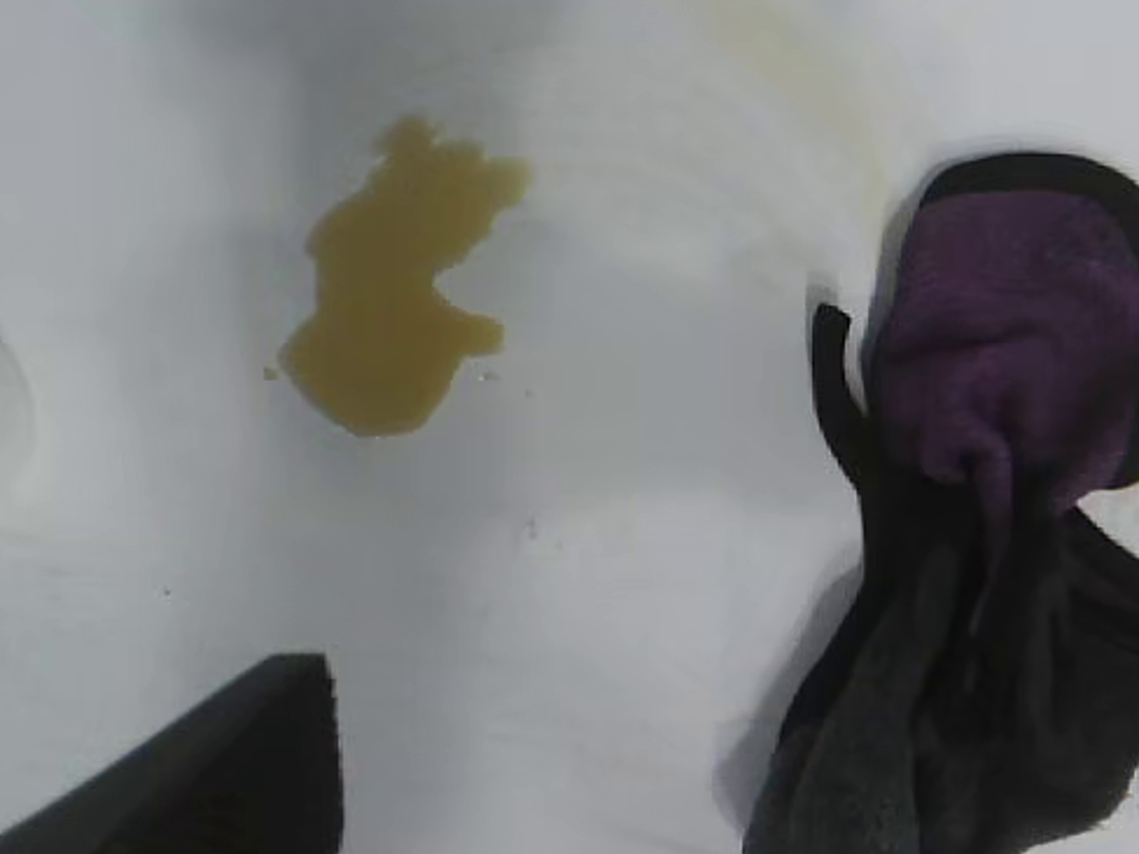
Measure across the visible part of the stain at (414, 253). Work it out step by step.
Real span ≈ 7.4 cm
Edge pixels: (371, 435), (441, 140)
Span in the image = √((441 - 371)² + (435 - 140)²) = 303 px
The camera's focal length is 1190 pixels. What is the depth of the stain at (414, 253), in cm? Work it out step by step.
Distance = focal length · real span / span in the image = 1190 · 7.4 / 303 = 29.1 cm
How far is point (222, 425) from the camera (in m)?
0.305
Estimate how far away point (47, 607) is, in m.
0.316
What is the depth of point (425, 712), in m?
0.294
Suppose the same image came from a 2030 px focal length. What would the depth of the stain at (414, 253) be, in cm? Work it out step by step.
Distance = focal length · real span / span in the image = 2030 · 7.4 / 303 = 49.6 cm
